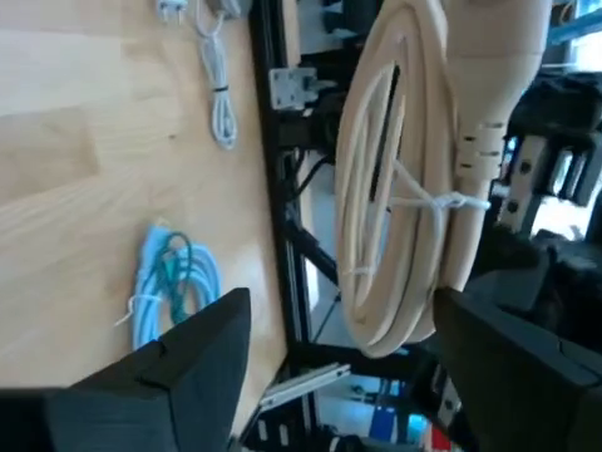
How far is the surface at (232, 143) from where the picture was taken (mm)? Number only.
469

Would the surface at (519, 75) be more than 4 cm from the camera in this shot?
Yes

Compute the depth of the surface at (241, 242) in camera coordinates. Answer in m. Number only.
0.513

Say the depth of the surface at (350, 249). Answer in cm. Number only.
15.2

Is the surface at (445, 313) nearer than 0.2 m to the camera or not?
Yes

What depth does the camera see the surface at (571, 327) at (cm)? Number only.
19.9

